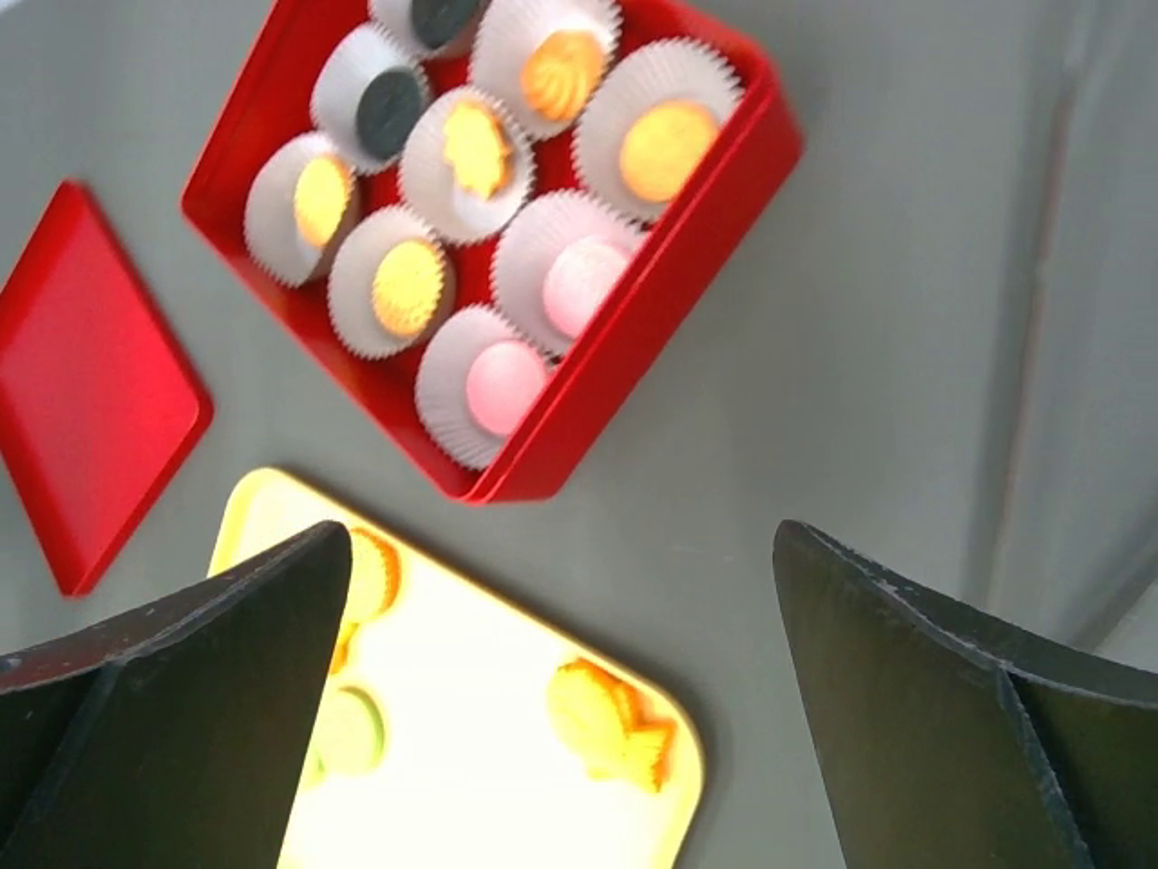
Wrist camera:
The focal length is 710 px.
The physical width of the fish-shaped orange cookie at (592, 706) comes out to 4 cm.
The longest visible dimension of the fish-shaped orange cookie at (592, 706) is 6 cm.
